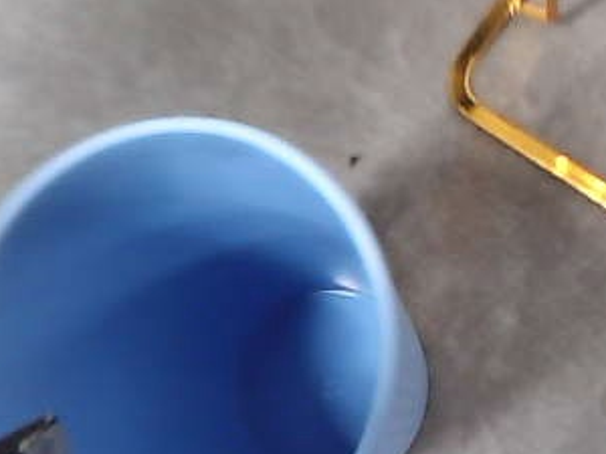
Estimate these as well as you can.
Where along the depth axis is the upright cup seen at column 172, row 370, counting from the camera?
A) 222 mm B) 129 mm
A
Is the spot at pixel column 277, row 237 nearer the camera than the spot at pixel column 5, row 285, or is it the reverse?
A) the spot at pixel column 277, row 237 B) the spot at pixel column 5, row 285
B
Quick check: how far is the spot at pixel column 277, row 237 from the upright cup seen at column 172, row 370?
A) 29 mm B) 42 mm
B
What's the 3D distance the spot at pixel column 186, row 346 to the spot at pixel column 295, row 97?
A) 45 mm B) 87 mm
B
